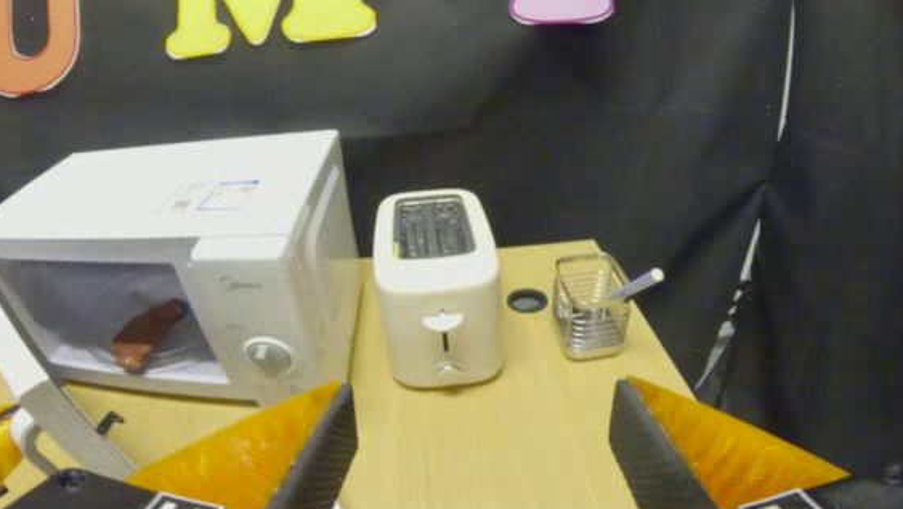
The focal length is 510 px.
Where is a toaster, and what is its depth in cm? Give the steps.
Location: (435, 283)
Edge pixels: (377, 293), (499, 284)
Span in the image = sqrt((499 - 377)^2 + (293 - 284)^2) = 122 px
Physical span ≈ 11.9 cm
Depth = focal length * physical span / span in the image = 510 * 11.9 / 122 = 49.7 cm
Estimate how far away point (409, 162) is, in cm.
88.8
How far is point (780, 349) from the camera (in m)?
0.90
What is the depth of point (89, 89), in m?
0.70
